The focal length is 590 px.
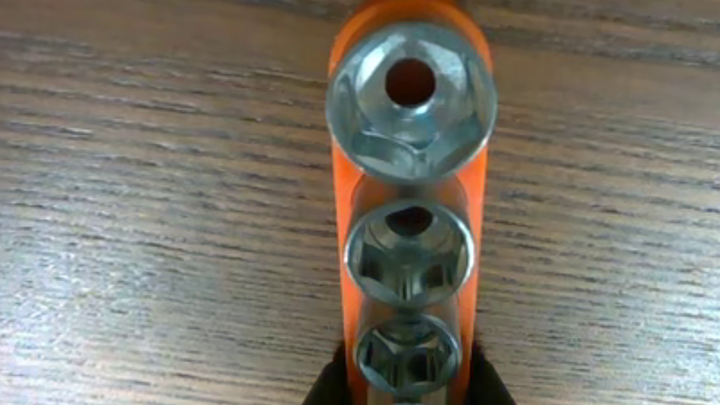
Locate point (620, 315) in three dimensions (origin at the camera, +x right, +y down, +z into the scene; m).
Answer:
(0.040, 0.018, 0.087)

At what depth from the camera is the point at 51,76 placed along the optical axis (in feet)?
0.263

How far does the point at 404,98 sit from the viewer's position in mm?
64

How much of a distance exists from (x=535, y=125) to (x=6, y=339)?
91 millimetres

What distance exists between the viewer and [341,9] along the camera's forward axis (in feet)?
0.235

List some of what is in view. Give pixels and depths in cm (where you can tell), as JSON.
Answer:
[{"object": "biggest sockets", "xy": [411, 98], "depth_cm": 6.4}, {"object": "orange socket rail", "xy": [348, 202]}]

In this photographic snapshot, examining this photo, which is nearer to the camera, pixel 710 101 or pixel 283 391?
pixel 710 101

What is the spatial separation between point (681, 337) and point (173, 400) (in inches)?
3.33

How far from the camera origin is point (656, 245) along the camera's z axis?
0.267ft

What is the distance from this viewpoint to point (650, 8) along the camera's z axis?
67 millimetres

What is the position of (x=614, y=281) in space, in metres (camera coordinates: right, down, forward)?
(0.038, 0.012, 0.085)

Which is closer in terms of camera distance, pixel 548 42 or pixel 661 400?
pixel 548 42

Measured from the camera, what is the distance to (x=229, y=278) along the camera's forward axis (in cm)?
9.1

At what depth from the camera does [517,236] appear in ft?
0.272

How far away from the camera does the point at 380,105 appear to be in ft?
0.204

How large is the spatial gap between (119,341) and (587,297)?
7.5 centimetres
